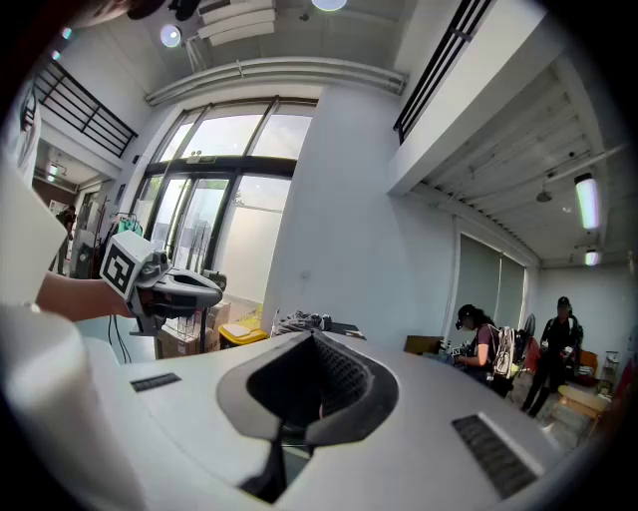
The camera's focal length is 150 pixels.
[INFO] point (249, 275) depth from viewpoint: 181 cm
[INFO] point (310, 180) z distance from camera: 162 cm
[INFO] point (392, 181) or point (292, 163) in front: Point (392, 181)
[INFO] camera range to point (296, 177): 162 cm
[INFO] distance camera to point (314, 197): 161 cm
[INFO] point (178, 214) depth value: 183 cm
